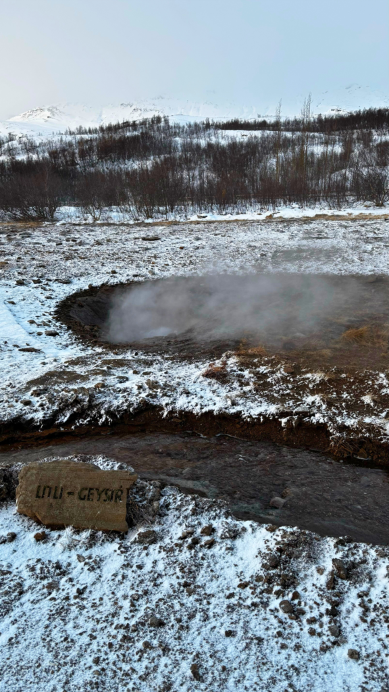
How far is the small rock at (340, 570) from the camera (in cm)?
277.1
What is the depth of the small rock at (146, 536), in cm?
313.1
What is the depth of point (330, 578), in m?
2.697
